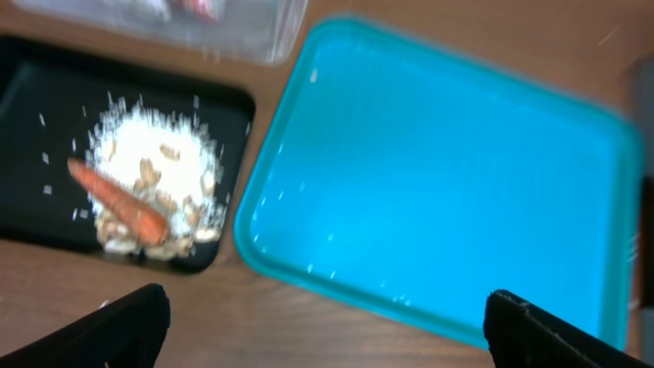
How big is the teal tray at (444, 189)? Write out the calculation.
Physical size ~ 41.1 cm
Edges: (269, 132), (629, 257)
Size in pixels = sqrt((629 - 269)**2 + (257 - 132)**2) = 381 px
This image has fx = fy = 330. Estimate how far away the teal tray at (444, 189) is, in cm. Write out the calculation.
Depth = focal length * physical size / size in pixels = 330 * 41.1 / 381 = 35.6 cm
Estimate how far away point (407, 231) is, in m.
0.348
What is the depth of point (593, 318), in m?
0.349
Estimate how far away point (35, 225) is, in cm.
31.0
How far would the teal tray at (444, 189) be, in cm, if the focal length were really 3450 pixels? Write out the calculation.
Depth = focal length * physical size / size in pixels = 3450 * 41.1 / 381 = 372.2 cm
